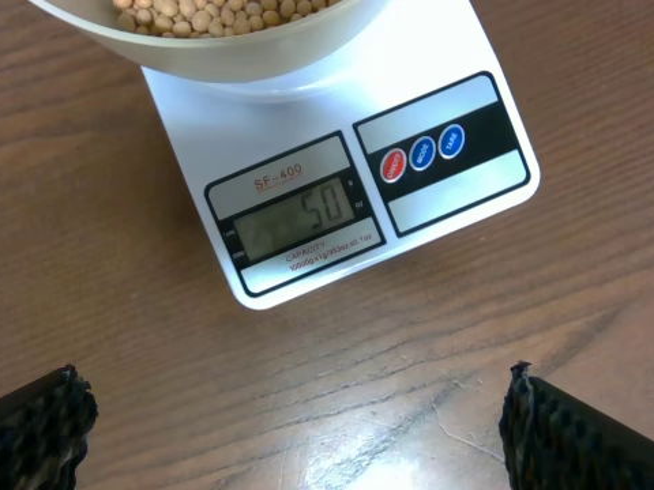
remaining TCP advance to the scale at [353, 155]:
13 cm
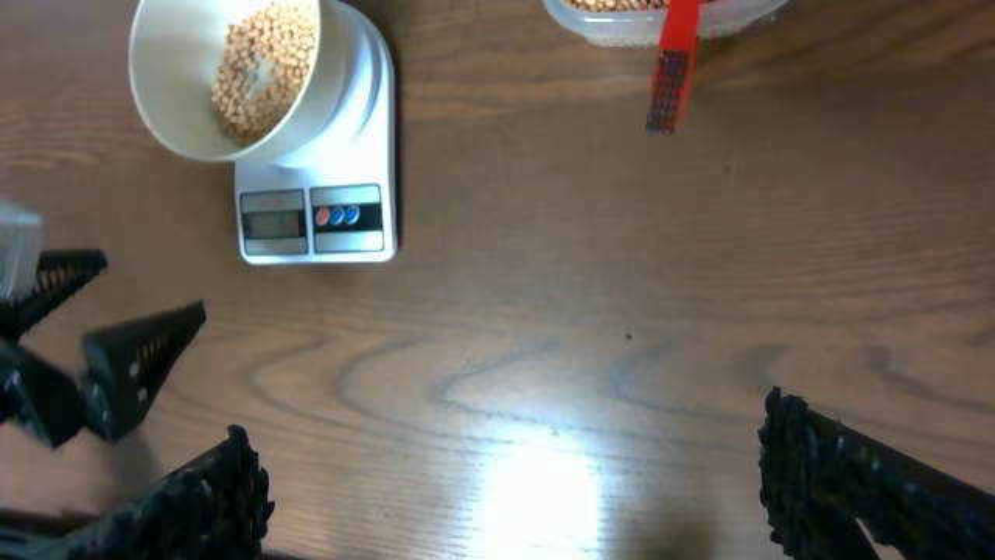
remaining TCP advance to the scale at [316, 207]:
34 cm
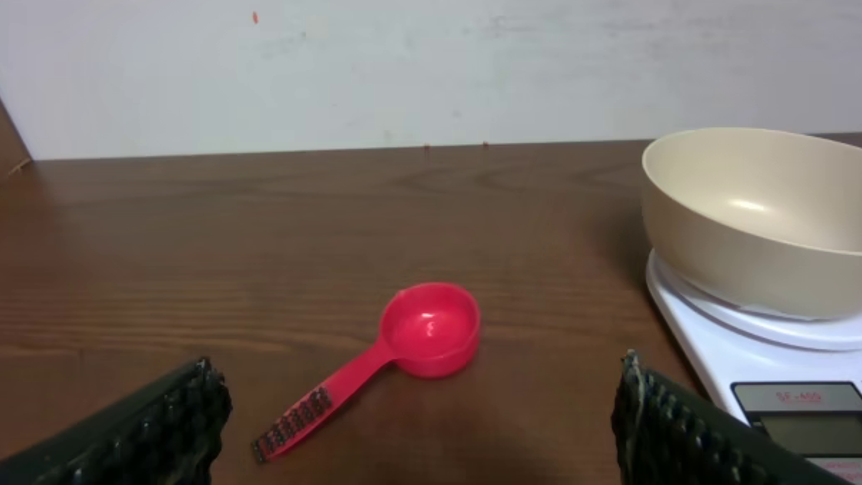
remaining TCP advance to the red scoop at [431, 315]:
19 cm
